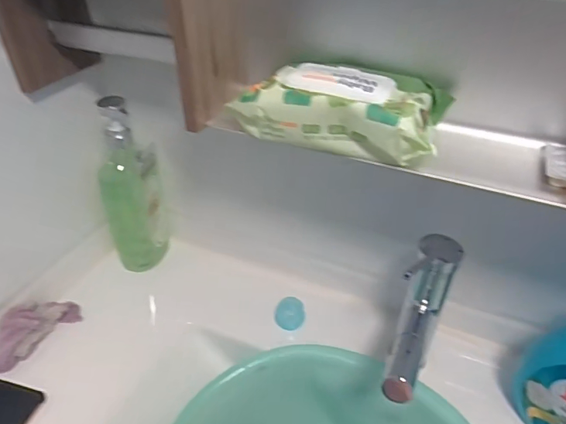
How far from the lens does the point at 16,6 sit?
47.8 cm

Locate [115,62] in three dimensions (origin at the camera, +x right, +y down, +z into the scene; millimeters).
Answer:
(-231, -207, 604)

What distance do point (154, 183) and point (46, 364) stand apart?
11.31 inches

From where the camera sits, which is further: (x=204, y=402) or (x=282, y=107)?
(x=204, y=402)

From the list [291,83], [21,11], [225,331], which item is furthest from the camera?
[225,331]

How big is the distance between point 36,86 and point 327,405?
1.775ft

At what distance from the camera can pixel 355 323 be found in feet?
2.001

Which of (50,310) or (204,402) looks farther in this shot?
(50,310)

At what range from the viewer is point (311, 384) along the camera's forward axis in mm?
578

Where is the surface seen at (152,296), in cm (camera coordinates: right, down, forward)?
(-20.1, 13.1, 67.4)

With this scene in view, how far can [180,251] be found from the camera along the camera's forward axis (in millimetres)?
700

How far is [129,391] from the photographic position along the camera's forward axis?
0.582 meters

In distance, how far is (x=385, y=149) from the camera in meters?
0.364

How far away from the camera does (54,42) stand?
0.525 metres

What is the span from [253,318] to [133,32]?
437 millimetres

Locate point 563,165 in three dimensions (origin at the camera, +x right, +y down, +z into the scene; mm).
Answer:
(239, -40, 369)

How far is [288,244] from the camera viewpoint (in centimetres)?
65.6

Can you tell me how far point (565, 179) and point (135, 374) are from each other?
55.9cm

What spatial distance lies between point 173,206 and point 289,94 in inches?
14.49

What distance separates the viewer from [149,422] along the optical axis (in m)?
0.547

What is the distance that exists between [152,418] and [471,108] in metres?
0.539

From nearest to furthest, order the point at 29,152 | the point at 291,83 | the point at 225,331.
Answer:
the point at 291,83 → the point at 29,152 → the point at 225,331

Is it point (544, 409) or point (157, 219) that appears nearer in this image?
point (544, 409)
